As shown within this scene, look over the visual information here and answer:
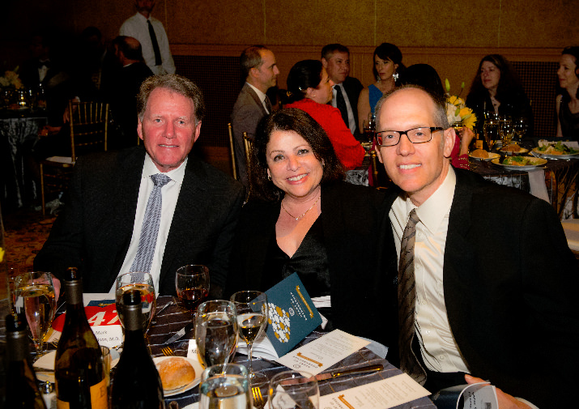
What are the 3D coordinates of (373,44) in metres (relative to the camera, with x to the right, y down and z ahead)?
(1.30, -2.47, 7.67)

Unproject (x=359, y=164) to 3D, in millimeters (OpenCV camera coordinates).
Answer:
(566, -319, 3984)

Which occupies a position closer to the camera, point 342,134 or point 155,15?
point 342,134

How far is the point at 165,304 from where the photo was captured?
1695mm

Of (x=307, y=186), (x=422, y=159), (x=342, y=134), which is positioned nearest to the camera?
(x=422, y=159)

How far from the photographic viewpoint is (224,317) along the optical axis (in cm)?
120

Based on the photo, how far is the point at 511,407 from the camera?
4.50 feet

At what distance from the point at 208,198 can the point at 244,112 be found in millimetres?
2830

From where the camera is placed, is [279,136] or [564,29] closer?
[279,136]

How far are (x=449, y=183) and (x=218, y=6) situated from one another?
719 centimetres

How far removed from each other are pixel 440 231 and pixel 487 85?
13.9 feet

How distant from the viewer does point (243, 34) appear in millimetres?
8016

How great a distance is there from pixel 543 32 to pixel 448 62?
1434mm

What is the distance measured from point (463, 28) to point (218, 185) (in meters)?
6.48

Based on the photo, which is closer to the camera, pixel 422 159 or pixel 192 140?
pixel 422 159

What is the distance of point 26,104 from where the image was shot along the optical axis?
6727 mm

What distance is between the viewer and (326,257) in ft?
6.98

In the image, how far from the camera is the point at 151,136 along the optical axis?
90.9 inches

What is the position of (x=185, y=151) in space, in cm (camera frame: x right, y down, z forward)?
(-49, -25, 234)

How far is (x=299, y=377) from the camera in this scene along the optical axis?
1.01 metres

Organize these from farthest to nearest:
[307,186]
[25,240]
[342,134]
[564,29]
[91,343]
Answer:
[564,29] → [25,240] → [342,134] → [307,186] → [91,343]

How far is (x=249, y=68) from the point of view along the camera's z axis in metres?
5.37

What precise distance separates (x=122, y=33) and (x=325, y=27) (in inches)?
120
